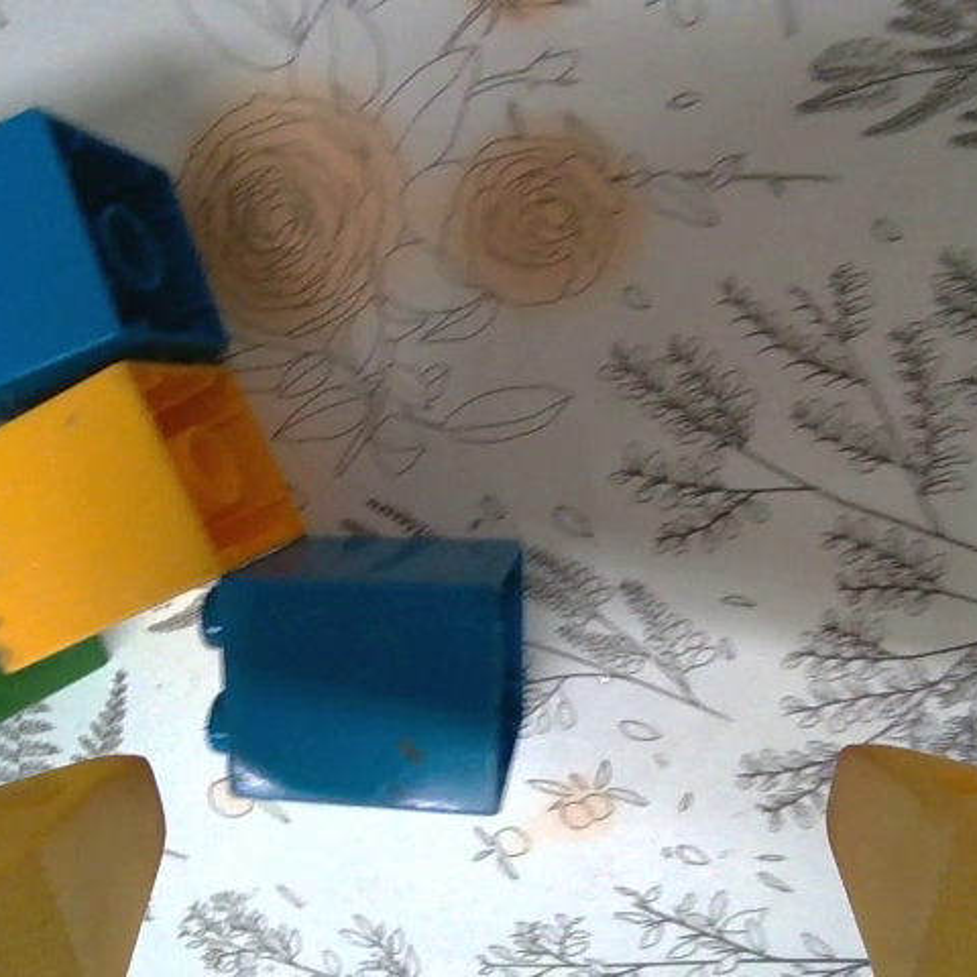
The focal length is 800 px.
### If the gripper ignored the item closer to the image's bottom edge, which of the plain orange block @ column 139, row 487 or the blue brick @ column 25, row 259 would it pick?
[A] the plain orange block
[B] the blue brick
[B]

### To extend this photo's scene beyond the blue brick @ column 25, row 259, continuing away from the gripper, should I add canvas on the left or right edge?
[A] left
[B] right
[A]

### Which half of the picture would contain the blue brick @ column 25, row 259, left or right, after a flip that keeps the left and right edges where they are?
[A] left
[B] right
[A]

